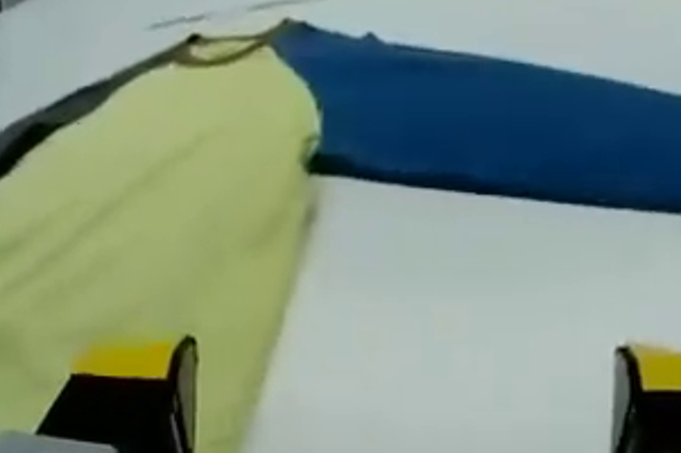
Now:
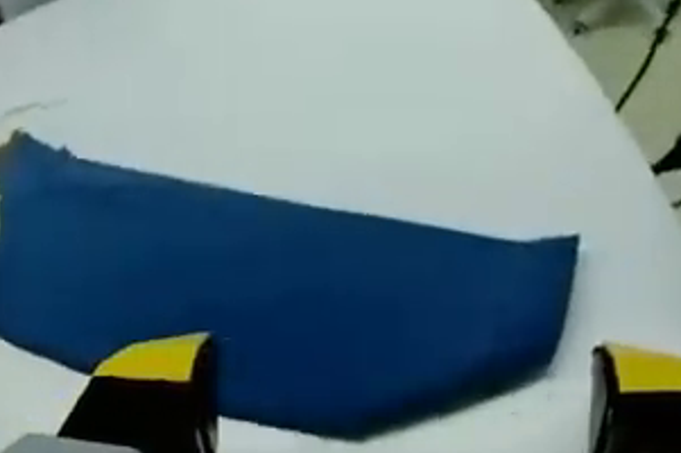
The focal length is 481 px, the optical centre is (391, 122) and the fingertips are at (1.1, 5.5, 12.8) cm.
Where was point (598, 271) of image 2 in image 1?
out of view
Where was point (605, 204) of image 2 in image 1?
out of view
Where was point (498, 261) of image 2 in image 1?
out of view
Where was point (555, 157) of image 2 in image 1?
out of view
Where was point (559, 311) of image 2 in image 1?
out of view
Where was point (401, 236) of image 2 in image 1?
[677, 104]
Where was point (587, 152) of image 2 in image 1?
out of view
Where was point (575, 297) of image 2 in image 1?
out of view
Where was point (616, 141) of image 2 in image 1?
out of view
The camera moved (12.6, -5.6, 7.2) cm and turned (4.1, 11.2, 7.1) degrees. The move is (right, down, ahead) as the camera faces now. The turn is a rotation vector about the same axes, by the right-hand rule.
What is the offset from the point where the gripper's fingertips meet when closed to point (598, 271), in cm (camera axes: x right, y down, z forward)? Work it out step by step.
In image 1: out of view, so can't triangulate
Depth ~ 16.0 cm
Right of the camera ~ 7.6 cm
Down from the camera ~ 5.5 cm
Offset = (right, down, depth) - fingertips = (7.6, 5.5, 16.0) - (1.1, 5.5, 12.8) = (6.5, 0.0, 3.2) cm
Between the fingers? no
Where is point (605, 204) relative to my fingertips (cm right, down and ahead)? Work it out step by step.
In image 1: out of view, so can't triangulate
Depth ~ 18.9 cm
Right of the camera ~ 9.1 cm
Down from the camera ~ 3.5 cm
Offset = (right, down, depth) - fingertips = (9.1, 3.5, 18.9) - (1.1, 5.5, 12.8) = (8.0, -2.0, 6.1) cm
Between the fingers? no
